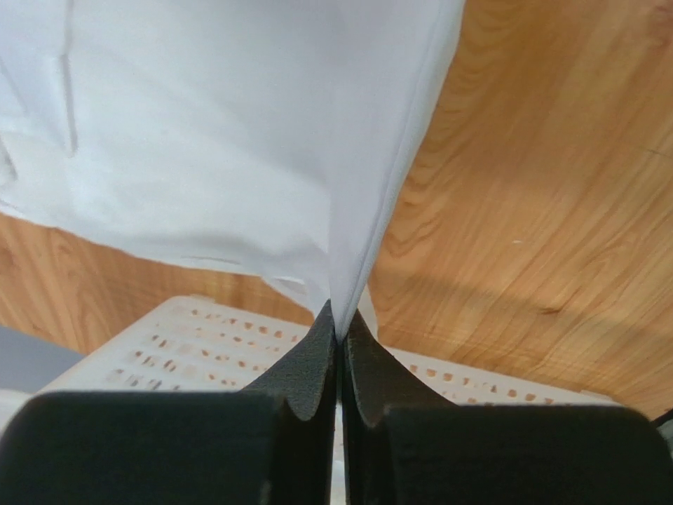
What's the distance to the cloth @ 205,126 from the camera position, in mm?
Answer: 200
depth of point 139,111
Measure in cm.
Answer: 20.5
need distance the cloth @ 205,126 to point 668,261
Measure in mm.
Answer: 202
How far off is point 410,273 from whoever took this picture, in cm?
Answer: 22.5
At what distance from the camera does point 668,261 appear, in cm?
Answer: 18.2
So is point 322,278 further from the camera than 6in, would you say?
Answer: yes
